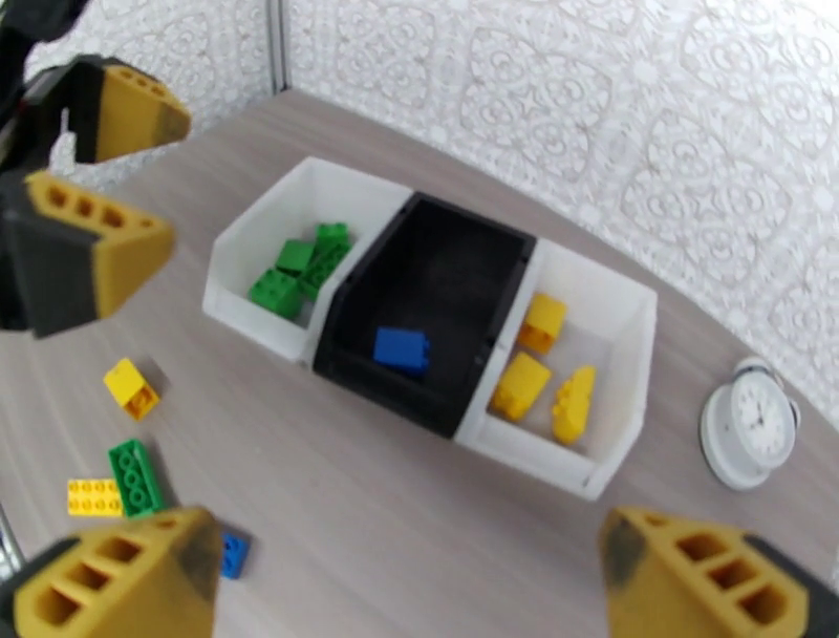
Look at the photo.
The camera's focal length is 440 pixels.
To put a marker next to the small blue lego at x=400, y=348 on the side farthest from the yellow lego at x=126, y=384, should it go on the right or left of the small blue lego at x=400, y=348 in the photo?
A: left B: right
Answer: B
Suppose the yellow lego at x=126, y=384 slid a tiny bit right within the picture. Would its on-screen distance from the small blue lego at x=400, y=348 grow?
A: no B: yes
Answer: A
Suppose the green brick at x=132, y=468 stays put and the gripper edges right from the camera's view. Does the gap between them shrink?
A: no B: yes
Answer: A
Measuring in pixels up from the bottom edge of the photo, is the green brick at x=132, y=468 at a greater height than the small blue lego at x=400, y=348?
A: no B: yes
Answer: A
